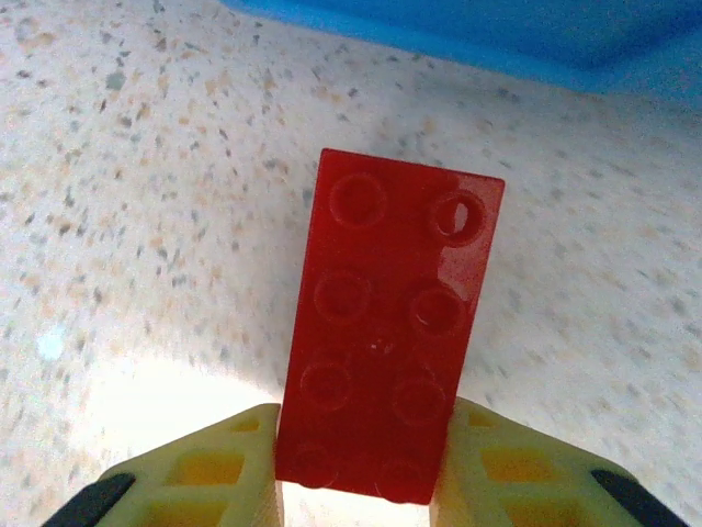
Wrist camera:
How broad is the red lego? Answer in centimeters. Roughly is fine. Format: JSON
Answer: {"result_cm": 3}
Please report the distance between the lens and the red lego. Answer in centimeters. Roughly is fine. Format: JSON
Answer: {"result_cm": 7}
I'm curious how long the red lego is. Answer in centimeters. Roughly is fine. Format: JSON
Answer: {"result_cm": 6}
